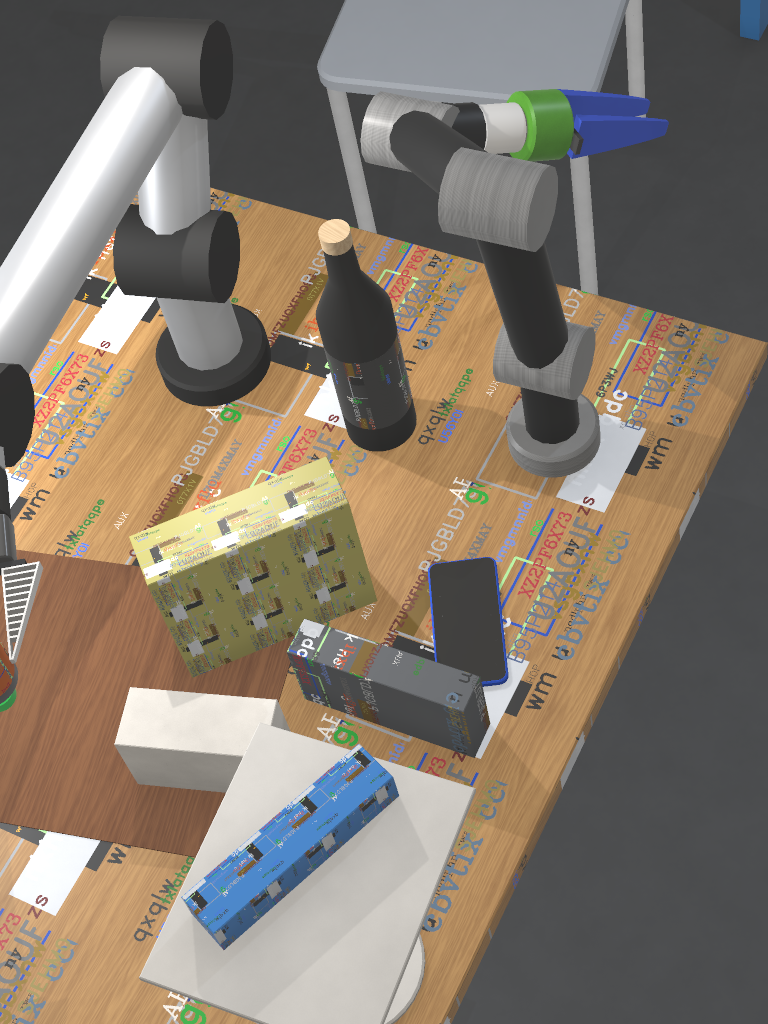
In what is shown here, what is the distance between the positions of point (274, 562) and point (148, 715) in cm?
18.3

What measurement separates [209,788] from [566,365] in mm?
524

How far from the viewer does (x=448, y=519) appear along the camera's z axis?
184.0cm

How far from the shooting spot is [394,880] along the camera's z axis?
4.671ft

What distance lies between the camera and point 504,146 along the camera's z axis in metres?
1.832

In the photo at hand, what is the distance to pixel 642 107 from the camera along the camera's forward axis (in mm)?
1926

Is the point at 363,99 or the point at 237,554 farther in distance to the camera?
the point at 363,99

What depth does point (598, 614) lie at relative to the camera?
1.753 meters

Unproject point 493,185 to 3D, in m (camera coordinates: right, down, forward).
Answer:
(0.089, -0.267, 1.470)

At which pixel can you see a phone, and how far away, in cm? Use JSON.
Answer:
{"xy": [468, 618], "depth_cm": 176.2}

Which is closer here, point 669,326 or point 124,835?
point 124,835

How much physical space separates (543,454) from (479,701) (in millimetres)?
301

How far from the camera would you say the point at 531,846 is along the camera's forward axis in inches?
64.74

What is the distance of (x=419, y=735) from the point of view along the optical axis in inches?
66.86

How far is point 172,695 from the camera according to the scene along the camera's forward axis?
167.1 centimetres

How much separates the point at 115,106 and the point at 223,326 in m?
0.287

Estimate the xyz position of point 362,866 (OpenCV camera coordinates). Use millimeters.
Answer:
(-17, 283, 1434)

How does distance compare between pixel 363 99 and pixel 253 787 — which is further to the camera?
pixel 363 99
